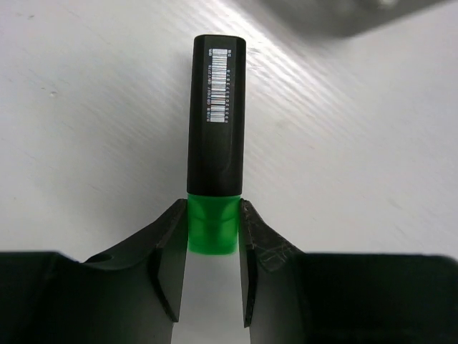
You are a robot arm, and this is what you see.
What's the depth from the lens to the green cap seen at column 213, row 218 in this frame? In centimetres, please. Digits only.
13.3
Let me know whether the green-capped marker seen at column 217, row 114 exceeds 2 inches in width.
No
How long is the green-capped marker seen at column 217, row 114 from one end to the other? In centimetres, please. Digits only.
10.0
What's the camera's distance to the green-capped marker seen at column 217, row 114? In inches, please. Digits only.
5.0
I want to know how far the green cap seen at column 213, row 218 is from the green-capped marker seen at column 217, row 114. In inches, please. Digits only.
1.9
